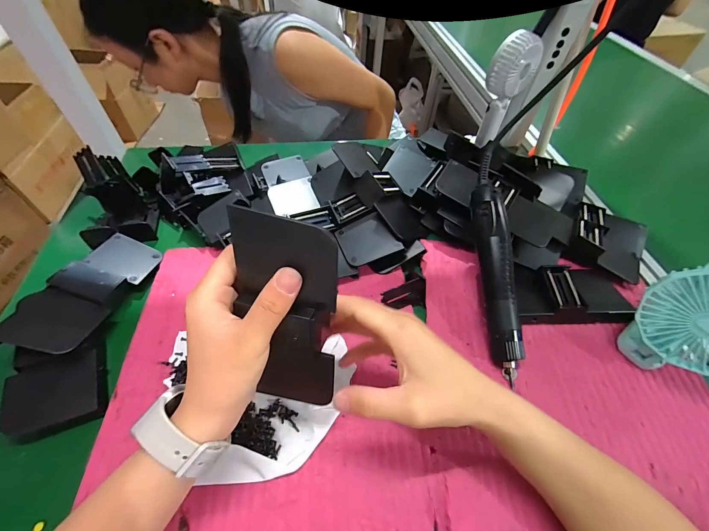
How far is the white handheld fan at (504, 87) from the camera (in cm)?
51.9
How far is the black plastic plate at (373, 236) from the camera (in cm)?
39.7
